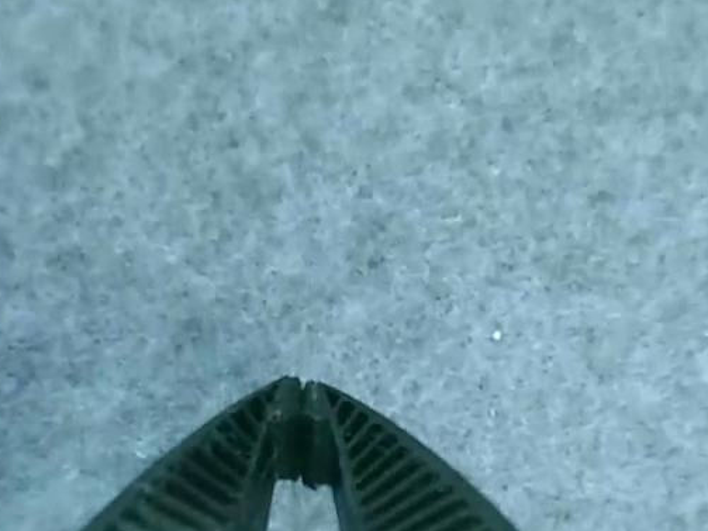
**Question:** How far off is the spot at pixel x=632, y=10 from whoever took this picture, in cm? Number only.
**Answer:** 17.7

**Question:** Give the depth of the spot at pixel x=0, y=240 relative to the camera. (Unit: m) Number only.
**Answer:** 0.169

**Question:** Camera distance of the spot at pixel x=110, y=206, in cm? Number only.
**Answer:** 17.1

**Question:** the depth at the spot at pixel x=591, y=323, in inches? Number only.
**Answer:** 6.7

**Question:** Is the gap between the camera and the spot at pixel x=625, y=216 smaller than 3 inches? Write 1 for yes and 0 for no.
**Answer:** 0

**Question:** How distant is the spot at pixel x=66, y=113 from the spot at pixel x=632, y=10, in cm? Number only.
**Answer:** 15.7

